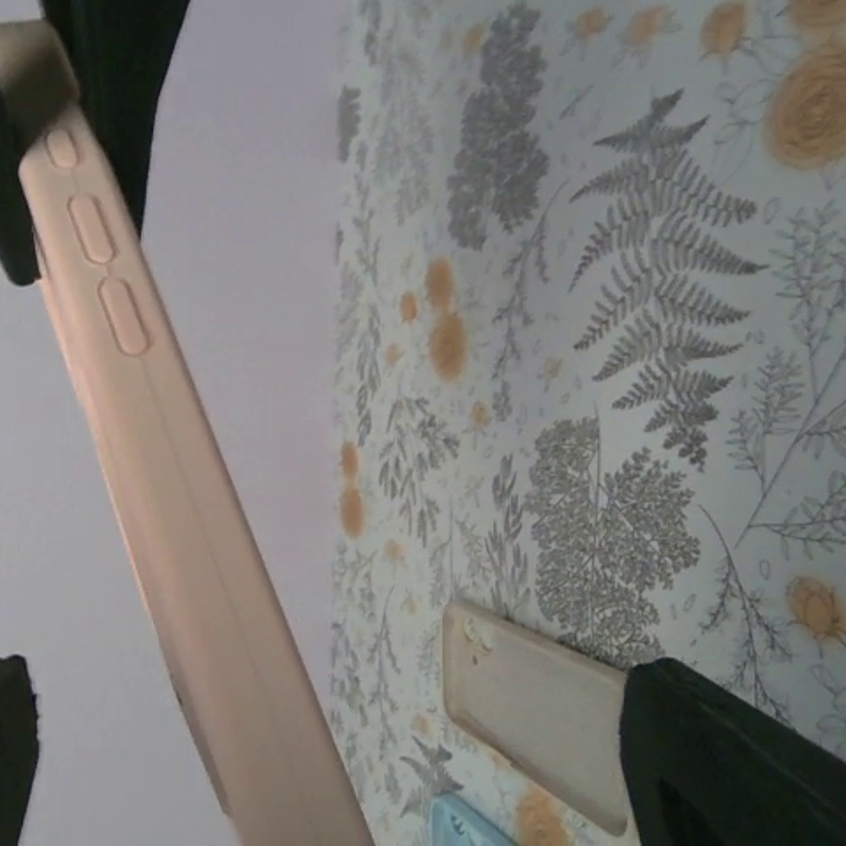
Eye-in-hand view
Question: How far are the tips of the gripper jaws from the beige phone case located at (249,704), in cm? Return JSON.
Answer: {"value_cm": 2.0}

